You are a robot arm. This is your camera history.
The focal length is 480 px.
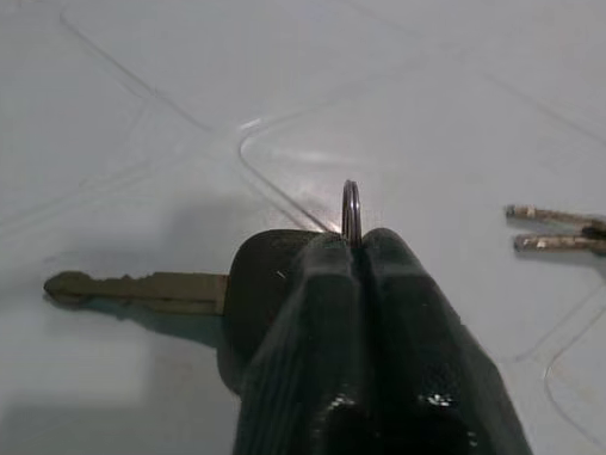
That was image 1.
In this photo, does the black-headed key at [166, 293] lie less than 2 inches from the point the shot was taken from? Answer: no
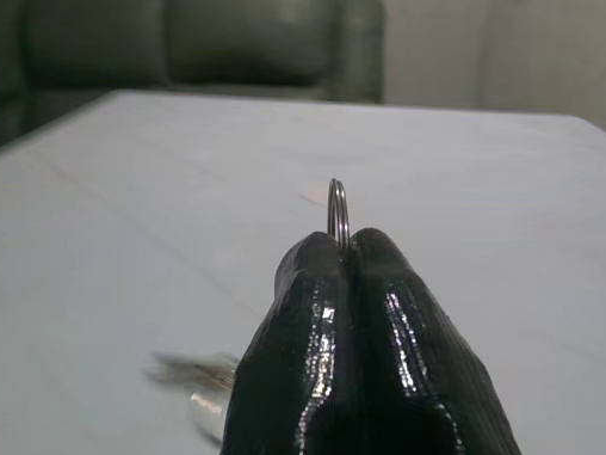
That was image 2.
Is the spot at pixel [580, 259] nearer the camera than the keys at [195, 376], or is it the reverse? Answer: the keys at [195, 376]
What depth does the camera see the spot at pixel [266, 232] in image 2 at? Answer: about 15.7 inches
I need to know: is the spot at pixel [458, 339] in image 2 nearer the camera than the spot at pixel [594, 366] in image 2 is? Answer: yes
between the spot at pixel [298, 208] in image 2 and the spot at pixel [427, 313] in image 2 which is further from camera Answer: the spot at pixel [298, 208] in image 2
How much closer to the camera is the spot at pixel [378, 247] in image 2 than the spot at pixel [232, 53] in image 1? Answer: 4.2 inches
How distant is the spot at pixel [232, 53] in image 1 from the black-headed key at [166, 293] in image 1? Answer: about 4.5 inches
